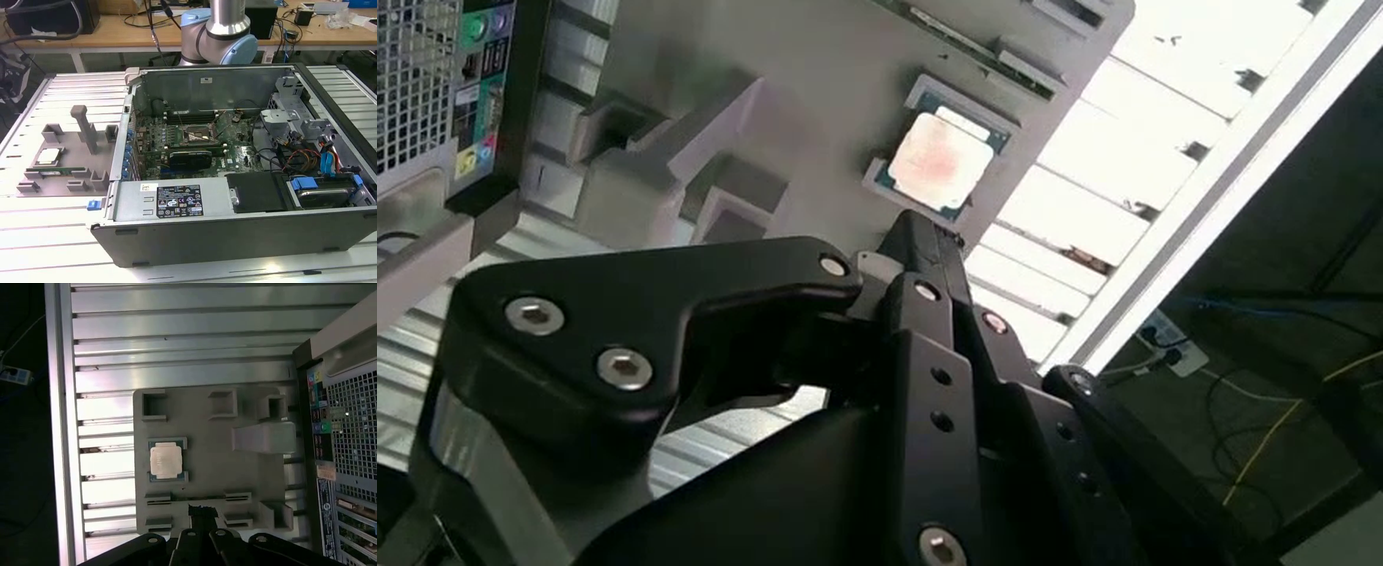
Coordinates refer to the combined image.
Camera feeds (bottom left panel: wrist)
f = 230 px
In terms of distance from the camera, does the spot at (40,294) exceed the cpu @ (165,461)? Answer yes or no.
yes
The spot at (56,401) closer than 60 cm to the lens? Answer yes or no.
yes
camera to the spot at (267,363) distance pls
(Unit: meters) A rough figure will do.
0.36 m.
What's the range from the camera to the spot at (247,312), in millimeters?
Its depth is about 357 mm.
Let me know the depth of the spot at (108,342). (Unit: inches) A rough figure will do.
About 13 in.
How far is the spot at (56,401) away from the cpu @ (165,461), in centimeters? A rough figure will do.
Looks like 18 cm.
